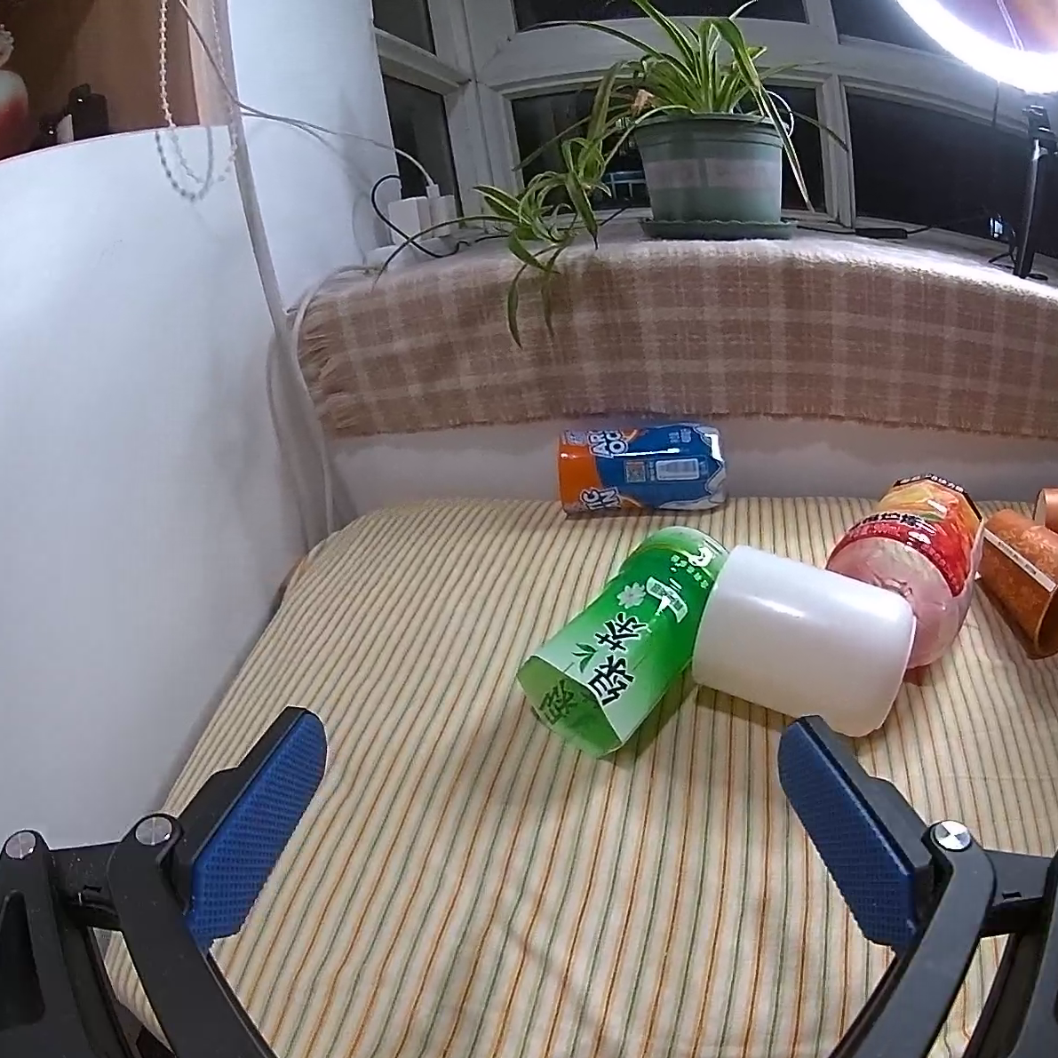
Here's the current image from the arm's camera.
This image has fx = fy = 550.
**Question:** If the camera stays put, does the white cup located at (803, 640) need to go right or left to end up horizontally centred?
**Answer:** Left.

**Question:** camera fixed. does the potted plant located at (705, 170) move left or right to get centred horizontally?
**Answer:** Left.

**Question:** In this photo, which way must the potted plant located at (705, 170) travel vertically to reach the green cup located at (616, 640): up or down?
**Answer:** Down.

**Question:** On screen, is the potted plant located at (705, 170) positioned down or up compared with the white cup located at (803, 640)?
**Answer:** Up.

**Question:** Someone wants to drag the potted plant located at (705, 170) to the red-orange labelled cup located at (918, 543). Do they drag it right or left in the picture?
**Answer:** Right.

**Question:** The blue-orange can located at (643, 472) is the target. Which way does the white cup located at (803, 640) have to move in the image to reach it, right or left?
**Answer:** Left.

